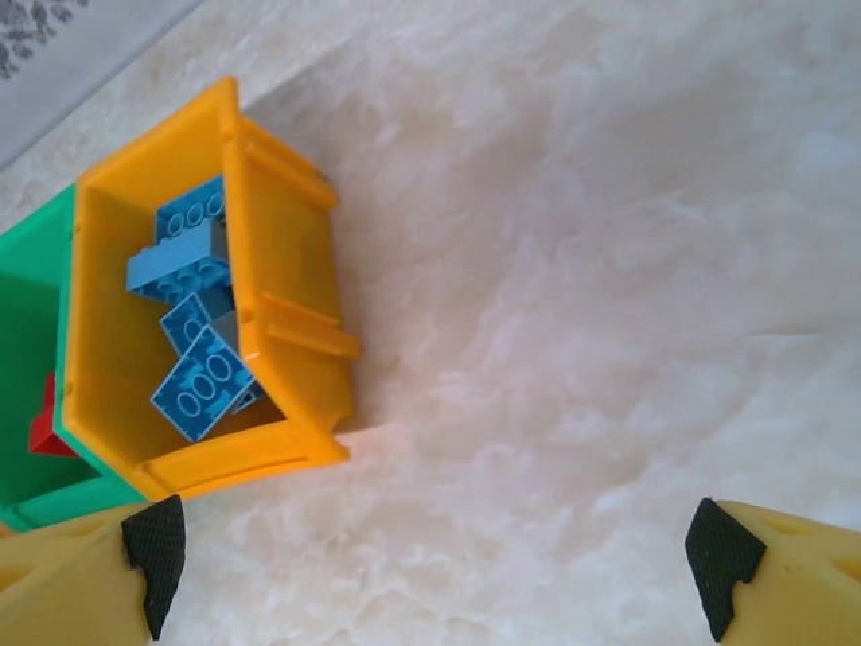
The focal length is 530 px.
Where would you grab the blue lego at column 202, row 205, its right or left side, to pull it in toward the middle of the image?
Right.

Ignoring the half of the frame that the orange bin at column 297, row 349 is in, which half remains to look at, right or left?
Right.

